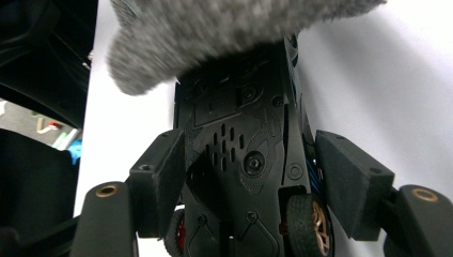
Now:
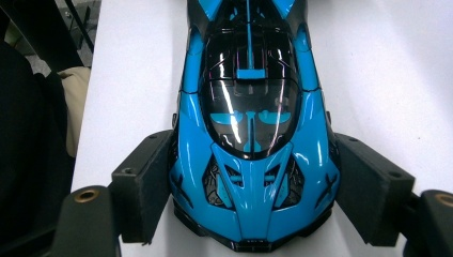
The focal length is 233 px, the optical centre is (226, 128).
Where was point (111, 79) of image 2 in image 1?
[91, 180]
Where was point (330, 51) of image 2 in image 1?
hidden
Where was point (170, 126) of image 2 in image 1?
hidden
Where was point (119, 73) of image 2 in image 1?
[96, 172]
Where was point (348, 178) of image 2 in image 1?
on the gripper
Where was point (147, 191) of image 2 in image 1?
on the gripper
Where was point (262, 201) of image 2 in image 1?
out of view
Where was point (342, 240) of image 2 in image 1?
out of view
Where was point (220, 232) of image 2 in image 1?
out of view
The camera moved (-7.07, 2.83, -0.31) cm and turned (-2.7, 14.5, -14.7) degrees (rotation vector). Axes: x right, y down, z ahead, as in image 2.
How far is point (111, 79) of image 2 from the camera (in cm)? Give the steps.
In image 1: (91, 180)
Lens distortion: small
Without the rotation = (91, 180) rotated by (2.7, -14.5, 14.7) degrees = (-12, 127)
Shift in x = -12 - 111 = -123 px
Pixels from centre = -12 - 226 = -238 px
Depth = (focal length · move right - pixels from centre · move ahead) / shift = (233 · (-7.07) - (-238) · (-0.31)) / (-123) = (-1647.31 - 73.78) / (-123) = -1721.09 / (-123) = 14.0 cm
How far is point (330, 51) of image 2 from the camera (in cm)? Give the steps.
In image 1: hidden, so can't triangulate
Depth by eye ≈ 14.1 cm
